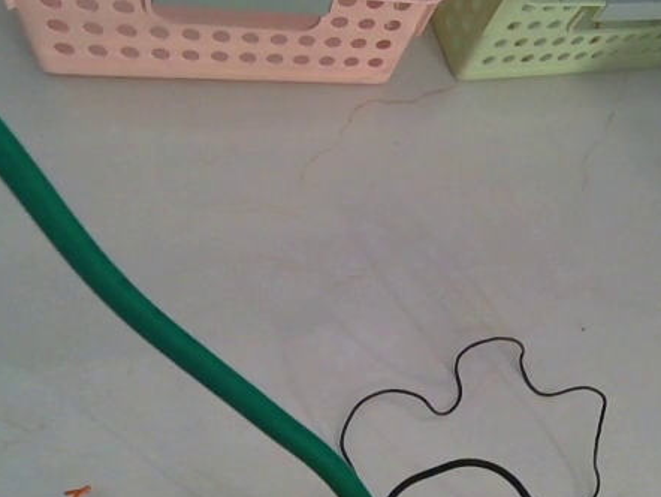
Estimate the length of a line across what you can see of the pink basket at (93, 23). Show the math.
Real size ≈ 19.2 cm
Edges: (23, 23), (425, 23)
Size in the image = 425 - 23 = 402 px
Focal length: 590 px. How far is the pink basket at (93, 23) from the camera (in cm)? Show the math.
Distance = focal length · real size / size in the image = 590 · 19.2 / 402 = 28.2 cm
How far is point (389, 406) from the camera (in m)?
0.304
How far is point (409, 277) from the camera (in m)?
0.330
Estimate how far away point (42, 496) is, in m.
0.247
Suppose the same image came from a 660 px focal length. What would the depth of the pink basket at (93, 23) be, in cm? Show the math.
Distance = focal length · real size / size in the image = 660 · 19.2 / 402 = 31.5 cm
